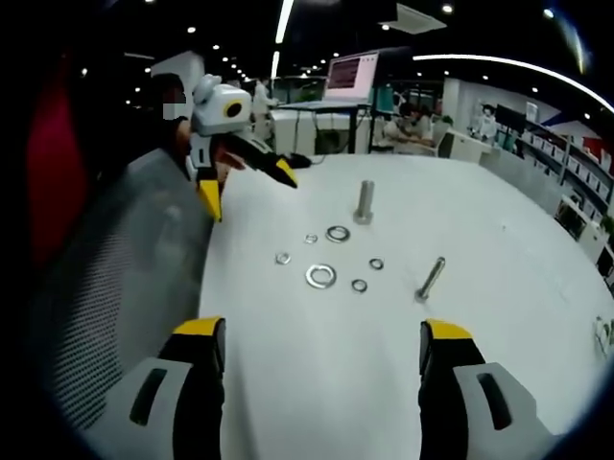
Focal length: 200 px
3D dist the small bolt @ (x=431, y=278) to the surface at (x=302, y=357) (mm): 147
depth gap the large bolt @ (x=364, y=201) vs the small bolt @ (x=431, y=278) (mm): 114
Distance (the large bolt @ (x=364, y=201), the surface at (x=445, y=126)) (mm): 2471
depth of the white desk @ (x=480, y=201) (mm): 415
